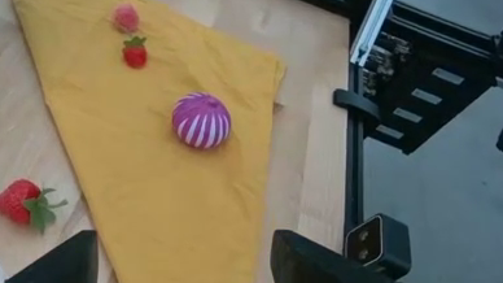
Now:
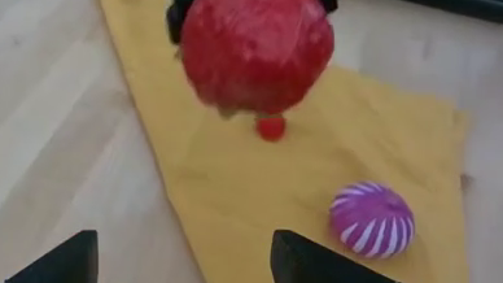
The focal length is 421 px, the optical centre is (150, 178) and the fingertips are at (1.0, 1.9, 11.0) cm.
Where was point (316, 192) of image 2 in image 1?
[166, 104]
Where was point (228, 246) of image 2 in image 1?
[91, 136]
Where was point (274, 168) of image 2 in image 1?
[134, 86]
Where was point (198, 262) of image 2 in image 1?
[66, 146]
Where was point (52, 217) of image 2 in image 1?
out of view
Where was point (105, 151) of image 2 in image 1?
out of view
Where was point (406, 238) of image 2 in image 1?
[222, 131]
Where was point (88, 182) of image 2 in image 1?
out of view
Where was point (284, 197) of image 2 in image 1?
[140, 107]
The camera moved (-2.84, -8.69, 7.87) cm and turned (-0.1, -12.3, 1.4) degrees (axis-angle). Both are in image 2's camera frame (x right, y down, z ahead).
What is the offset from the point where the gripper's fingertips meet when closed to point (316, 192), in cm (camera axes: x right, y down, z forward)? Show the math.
Same point in image 1: (166, 104)
Lens distortion: small
Without the rotation = (166, 104) rotated by (0.1, 12.3, -1.4) degrees = (257, 99)
Parallax in y = 99 - 192 = -93 px
Pixels from centre = 99 - 178 = -79 px
Depth = (focal length × move down - pixels from centre × move ahead) / parallax = (421 × (-8.69) - (-79) × 7.87) / (-93) = (-3658.49 - (-621.73)) / (-93) = -3036.76 / (-93) = 32.7 cm
Right of the camera = (x - centre x) × depth / focal length = (316 - 150) × 32.7 / 421 = 12.9 cm
Down from the camera = (y - centre y) × depth / focal length = (192 - 178) × 32.7 / 421 = 1.1 cm
From the fingertips = (right, down, depth) - fingertips = (12.9, 1.1, 32.7) - (1.0, 1.9, 11.0) = (11.9, -0.8, 21.7) cm
Between the fingers? no
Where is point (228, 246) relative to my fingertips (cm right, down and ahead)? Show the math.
Same point in image 1: (91, 136)
Lens distortion: small
Without the rotation = (91, 136) rotated by (0.1, 12.3, -1.4) degrees = (181, 136)
Parallax in y = 136 - 246 = -110 px
Pixels from centre = 136 - 178 = -42 px
Depth = (focal length × move down - pixels from centre × move ahead) / parallax = (421 × (-8.69) - (-42) × 7.87) / (-110) = (-3658.49 - (-330.54)) / (-110) = -3327.95 / (-110) = 30.3 cm
Right of the camera = (x - centre x) × depth / focal length = (228 - 150) × 30.3 / 421 = 5.6 cm
Down from the camera = (y - centre y) × depth / focal length = (246 - 178) × 30.3 / 421 = 4.9 cm
From the fingertips = (right, down, depth) - fingertips = (5.6, 4.9, 30.3) - (1.0, 1.9, 11.0) = (4.6, 3.0, 19.3) cm
Between the fingers? no
